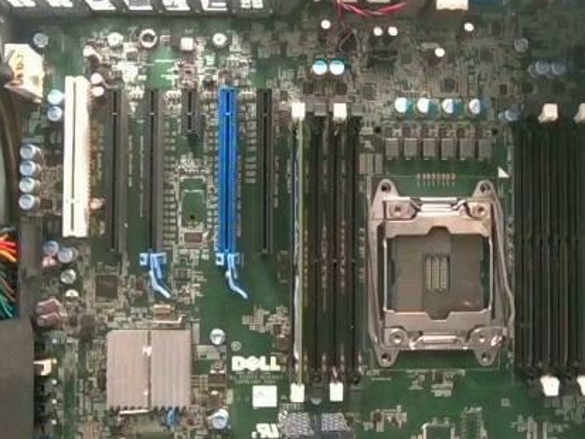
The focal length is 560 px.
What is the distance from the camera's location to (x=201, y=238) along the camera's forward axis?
0.308 metres

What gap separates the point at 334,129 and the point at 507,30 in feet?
0.382

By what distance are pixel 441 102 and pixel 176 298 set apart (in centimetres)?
18.4

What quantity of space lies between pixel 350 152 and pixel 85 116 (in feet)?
0.480

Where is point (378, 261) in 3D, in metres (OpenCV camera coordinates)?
(0.048, 0.023, 0.309)

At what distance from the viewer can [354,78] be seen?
0.315 m

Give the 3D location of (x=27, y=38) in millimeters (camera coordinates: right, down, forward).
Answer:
(-149, -102, 310)

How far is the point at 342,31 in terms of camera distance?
0.314m

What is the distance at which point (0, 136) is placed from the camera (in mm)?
301

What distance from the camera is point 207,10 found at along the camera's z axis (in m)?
0.307

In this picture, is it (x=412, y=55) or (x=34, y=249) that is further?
(x=412, y=55)

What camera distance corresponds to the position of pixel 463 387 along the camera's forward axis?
31.1cm

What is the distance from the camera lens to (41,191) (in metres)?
0.307

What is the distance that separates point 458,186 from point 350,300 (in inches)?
3.48

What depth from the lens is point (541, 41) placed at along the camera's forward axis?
1.047 feet
